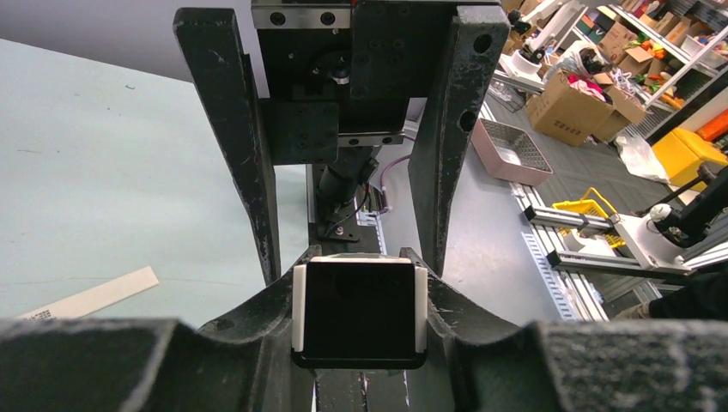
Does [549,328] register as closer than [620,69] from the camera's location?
Yes

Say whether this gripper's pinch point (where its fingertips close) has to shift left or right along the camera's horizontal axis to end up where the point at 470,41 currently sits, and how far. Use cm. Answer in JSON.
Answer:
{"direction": "right", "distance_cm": 4.2}

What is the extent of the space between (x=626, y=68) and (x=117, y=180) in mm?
4443

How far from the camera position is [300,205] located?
0.618 metres

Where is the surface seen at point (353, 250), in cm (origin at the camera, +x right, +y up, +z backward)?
(-2.1, -7.0, -59.2)

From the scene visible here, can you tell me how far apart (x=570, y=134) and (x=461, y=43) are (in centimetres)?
356.0

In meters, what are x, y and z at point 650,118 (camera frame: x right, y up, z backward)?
(2.864, 0.883, -3.690)

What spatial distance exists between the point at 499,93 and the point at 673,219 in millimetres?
2651

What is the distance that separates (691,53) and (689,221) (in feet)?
11.401

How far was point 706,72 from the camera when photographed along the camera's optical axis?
328.7 centimetres

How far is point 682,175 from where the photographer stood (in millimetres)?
3333

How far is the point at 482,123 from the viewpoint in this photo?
972mm

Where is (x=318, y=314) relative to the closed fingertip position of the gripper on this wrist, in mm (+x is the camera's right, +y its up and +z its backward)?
(-9, -4, 70)

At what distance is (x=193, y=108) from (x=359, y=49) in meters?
0.617

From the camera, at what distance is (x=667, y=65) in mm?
3431

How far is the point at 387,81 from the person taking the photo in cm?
17.0

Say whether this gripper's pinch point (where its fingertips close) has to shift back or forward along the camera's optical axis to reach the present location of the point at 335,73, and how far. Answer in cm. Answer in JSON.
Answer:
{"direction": "forward", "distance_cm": 2.7}

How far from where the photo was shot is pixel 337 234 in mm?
597

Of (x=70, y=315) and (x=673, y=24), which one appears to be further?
(x=673, y=24)

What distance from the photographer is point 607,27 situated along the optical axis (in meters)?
3.676

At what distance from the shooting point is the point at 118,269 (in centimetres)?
44.6

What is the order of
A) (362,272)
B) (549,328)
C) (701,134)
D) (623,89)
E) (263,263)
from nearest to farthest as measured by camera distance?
(549,328)
(362,272)
(263,263)
(623,89)
(701,134)

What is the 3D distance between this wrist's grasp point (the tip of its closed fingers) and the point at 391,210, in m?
0.541

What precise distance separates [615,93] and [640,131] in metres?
0.956

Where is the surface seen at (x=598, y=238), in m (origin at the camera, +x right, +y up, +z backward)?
(0.560, -0.077, -0.884)

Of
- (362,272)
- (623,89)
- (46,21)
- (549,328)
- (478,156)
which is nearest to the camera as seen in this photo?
(549,328)

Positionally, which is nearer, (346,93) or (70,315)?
(346,93)
